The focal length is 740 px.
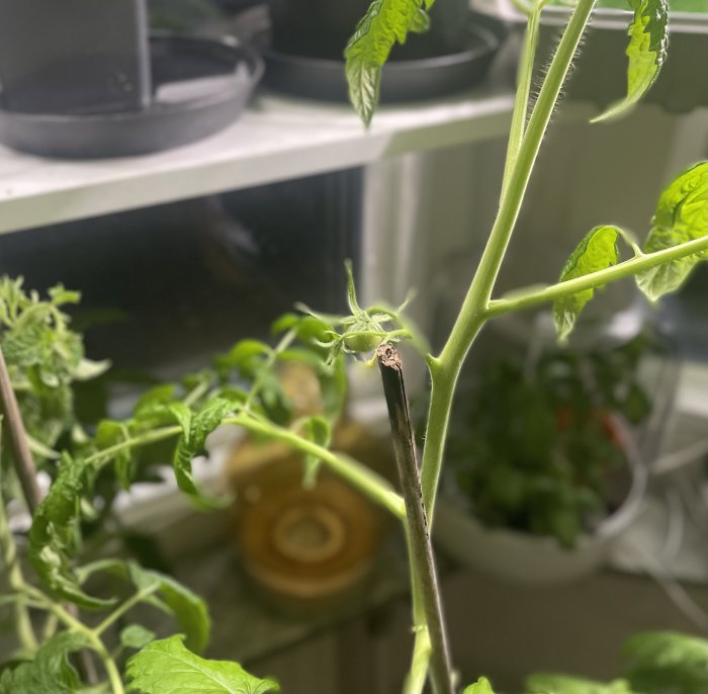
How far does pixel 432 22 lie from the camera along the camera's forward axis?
0.63 m

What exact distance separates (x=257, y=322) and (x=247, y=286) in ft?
0.13

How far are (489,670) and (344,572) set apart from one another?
431mm

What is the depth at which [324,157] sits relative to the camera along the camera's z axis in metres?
0.61

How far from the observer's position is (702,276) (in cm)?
104

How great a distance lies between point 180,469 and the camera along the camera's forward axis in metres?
0.38

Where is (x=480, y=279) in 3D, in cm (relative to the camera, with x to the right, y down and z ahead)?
(6, -3, 34)

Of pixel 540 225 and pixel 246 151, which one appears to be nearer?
pixel 246 151

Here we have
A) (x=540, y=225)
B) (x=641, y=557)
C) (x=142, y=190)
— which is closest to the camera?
(x=142, y=190)

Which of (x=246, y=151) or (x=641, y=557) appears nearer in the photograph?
(x=246, y=151)

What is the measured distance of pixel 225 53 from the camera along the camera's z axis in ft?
2.20

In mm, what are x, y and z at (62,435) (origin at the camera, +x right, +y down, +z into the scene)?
(-214, 65, 546)

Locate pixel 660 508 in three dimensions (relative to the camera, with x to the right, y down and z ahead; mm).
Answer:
(476, 250, 1152)

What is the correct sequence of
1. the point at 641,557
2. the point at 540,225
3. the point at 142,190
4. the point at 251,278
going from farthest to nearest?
the point at 641,557
the point at 540,225
the point at 251,278
the point at 142,190

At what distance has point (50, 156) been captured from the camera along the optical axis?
0.55 meters

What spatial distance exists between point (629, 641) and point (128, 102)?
61cm

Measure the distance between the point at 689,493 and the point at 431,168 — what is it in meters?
0.72

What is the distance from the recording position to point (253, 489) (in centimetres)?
98

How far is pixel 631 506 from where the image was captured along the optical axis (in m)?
0.90

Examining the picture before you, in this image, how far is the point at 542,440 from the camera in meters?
0.83

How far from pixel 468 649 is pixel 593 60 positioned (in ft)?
3.06

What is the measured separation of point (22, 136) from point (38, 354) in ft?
0.63

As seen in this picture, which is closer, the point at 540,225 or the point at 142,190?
the point at 142,190
